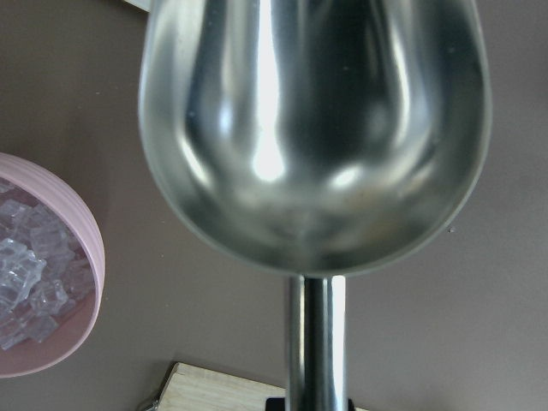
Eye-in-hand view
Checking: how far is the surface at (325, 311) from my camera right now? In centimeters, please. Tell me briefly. In camera coordinates, the surface at (325, 311) has a depth of 9.6cm.
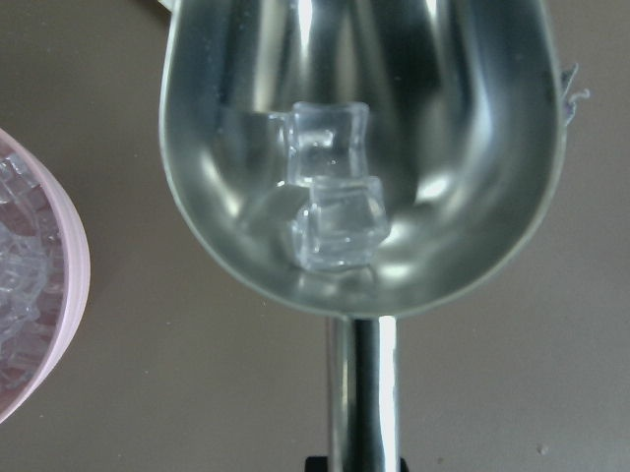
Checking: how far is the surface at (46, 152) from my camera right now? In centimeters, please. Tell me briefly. In camera coordinates, the surface at (46, 152) has a depth of 33.9cm.
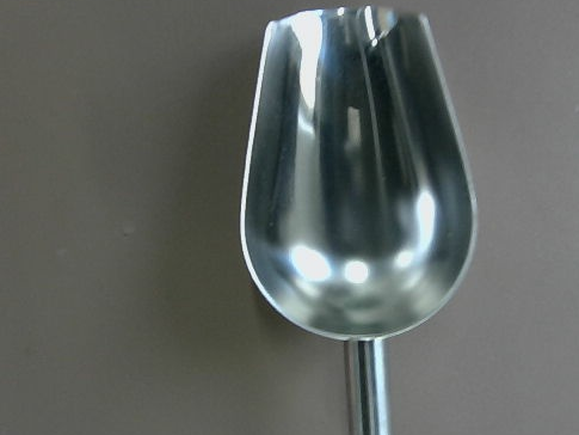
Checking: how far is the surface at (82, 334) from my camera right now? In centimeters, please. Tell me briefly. In camera coordinates, the surface at (82, 334) has a depth of 30.3cm.
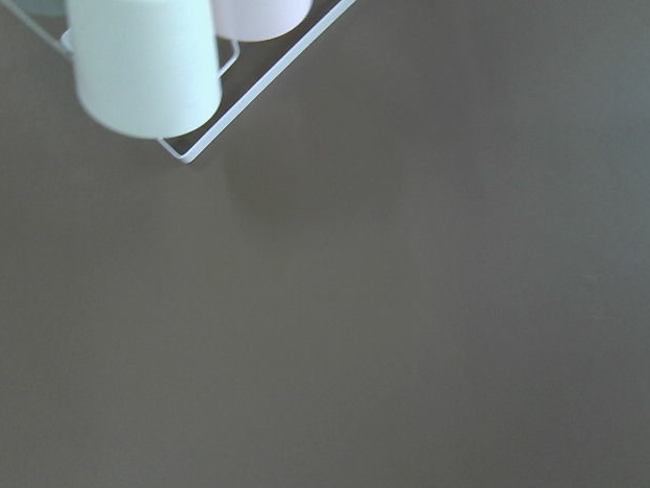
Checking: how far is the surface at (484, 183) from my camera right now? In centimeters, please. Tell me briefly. In camera coordinates, the surface at (484, 183) has a depth of 35.0cm.
